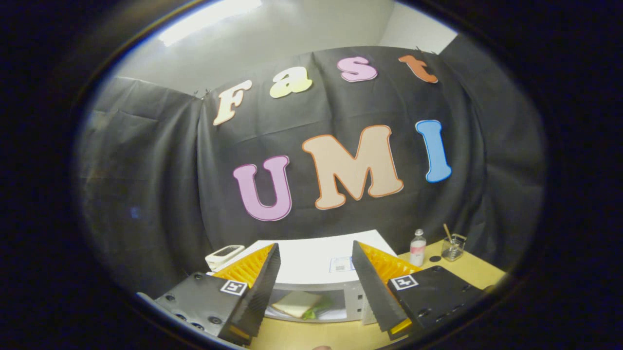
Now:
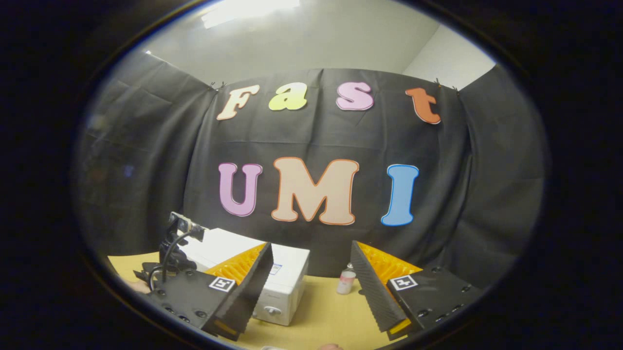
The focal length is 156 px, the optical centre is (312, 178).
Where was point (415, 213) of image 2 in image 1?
[451, 164]
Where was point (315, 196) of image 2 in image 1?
[358, 170]
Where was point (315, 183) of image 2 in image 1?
[354, 155]
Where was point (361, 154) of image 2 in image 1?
[387, 117]
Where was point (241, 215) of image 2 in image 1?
[278, 218]
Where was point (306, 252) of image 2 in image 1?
[377, 230]
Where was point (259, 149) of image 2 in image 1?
[276, 140]
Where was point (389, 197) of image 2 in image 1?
[426, 154]
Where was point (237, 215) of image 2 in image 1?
[273, 219]
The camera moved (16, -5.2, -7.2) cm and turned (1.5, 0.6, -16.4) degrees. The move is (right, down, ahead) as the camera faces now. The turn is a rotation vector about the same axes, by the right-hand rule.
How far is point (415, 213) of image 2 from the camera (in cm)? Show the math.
Same point in image 1: (451, 164)
Lens distortion: too large to triangulate
Estimated depth ≈ 57.2 cm
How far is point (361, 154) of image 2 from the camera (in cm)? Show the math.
Same point in image 1: (387, 117)
Lens distortion: too large to triangulate
Estimated depth ≈ 62.6 cm
